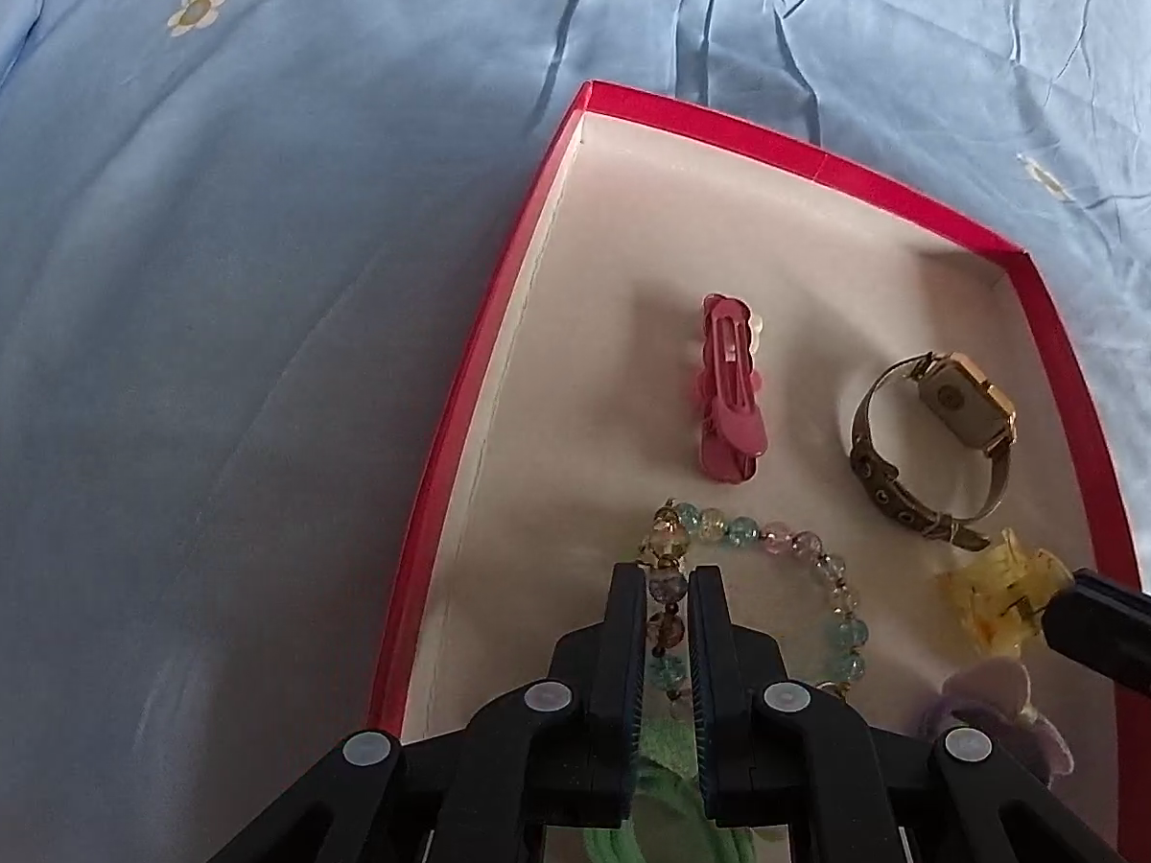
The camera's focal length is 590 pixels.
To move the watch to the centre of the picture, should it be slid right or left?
left
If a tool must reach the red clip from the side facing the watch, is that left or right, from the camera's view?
right
